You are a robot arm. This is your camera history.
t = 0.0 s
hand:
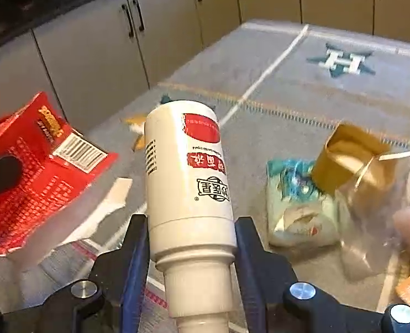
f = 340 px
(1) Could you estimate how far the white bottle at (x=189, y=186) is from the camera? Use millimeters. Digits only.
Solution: 115
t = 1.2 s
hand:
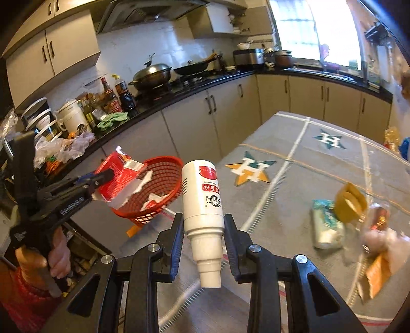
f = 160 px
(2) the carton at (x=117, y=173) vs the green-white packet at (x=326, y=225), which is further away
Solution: carton
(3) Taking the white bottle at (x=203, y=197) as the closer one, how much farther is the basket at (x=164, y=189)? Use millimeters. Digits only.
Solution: 362
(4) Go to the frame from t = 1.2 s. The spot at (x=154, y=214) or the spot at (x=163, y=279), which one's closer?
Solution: spot at (x=163, y=279)
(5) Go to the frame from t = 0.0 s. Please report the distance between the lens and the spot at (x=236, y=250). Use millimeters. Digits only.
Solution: 111
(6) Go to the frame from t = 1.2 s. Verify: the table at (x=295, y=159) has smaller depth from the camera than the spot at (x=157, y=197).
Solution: Yes
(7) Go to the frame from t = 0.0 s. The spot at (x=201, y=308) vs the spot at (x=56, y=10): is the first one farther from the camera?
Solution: No
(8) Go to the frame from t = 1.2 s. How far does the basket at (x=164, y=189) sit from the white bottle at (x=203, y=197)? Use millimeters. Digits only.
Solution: 382
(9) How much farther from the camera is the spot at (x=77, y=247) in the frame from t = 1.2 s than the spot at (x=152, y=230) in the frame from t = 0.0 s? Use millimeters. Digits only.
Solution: 665
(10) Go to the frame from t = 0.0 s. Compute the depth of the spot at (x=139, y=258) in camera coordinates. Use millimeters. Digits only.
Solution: 100
